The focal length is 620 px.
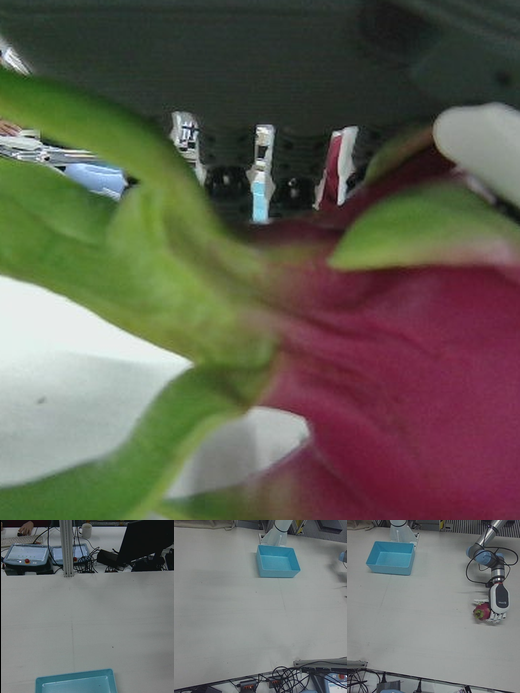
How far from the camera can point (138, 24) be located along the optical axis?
0.081 metres

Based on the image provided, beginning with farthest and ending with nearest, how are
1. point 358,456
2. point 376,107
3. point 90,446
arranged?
point 90,446, point 358,456, point 376,107

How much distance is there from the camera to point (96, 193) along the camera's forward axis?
115mm

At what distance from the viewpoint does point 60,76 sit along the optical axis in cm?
9.2

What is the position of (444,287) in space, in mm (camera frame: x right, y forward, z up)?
(31, 106, -5)

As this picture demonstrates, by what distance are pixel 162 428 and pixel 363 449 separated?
37 millimetres

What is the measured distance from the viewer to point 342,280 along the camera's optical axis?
10.8cm

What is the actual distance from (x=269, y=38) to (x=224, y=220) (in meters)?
0.035

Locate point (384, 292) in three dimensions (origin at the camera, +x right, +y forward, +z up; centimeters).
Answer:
(2.1, 10.7, -0.6)

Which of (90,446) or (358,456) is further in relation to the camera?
(90,446)

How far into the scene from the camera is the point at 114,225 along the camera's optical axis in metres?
0.105

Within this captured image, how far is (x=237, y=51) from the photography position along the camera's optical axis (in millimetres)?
85

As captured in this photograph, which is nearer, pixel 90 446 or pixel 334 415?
pixel 334 415

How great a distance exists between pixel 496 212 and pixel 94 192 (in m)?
0.070

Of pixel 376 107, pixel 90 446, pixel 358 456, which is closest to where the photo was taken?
pixel 376 107

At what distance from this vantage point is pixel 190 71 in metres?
0.089

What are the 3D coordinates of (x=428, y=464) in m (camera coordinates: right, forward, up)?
(0.030, 0.112, -0.037)

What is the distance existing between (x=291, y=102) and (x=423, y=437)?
6.2cm

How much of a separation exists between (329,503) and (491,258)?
6.7 centimetres

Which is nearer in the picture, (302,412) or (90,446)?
(302,412)

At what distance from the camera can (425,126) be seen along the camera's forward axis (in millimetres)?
99

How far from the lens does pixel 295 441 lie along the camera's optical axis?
0.200 m
